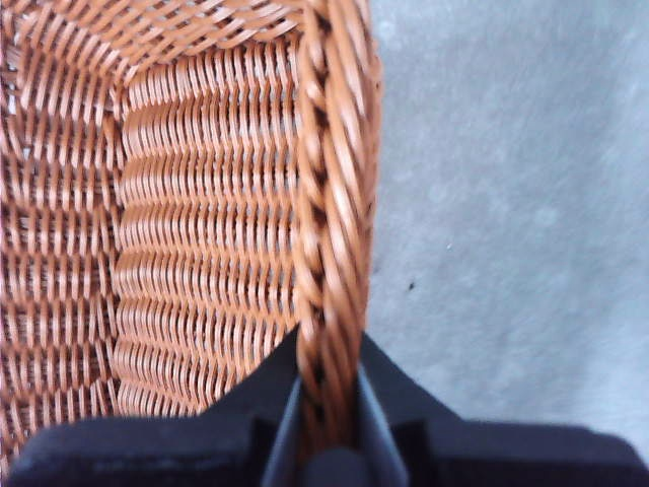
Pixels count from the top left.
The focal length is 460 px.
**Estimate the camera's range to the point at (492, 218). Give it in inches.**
10.5 inches.

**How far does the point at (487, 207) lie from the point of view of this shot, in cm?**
27.0 centimetres.

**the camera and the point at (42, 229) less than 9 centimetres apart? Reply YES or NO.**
NO.

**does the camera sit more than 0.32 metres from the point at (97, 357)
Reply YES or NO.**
NO.

